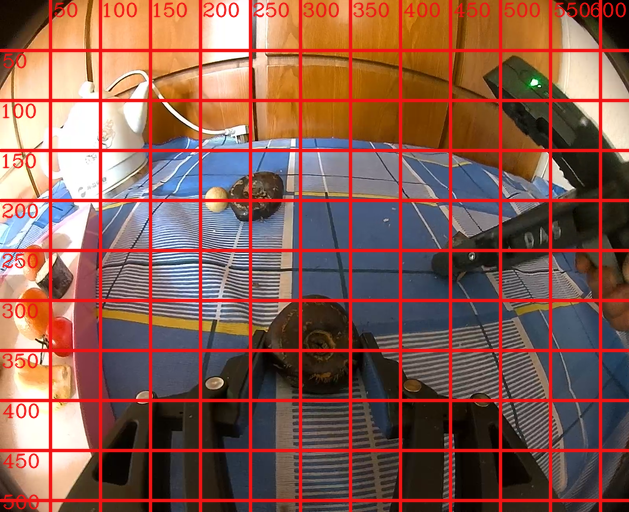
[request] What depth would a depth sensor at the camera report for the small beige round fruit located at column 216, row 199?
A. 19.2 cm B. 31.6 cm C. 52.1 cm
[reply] A
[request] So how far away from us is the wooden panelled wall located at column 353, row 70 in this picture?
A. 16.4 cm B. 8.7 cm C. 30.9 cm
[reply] C
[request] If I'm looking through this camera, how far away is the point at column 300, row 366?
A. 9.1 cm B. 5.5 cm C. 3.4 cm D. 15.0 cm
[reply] A
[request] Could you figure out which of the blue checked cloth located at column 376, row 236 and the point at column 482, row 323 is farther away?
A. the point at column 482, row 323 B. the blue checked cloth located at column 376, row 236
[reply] B
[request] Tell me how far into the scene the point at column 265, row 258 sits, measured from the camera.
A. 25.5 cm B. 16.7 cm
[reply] B
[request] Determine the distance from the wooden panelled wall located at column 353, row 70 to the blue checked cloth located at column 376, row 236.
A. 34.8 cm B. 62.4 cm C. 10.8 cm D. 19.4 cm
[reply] A
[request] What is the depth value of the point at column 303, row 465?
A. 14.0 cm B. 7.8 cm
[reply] B
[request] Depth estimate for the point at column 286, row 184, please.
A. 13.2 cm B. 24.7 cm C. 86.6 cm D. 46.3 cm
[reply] B
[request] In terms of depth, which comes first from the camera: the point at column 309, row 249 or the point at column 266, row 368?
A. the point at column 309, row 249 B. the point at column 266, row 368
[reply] B
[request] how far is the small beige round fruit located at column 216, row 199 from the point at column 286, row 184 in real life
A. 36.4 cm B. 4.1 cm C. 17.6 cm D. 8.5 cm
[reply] D
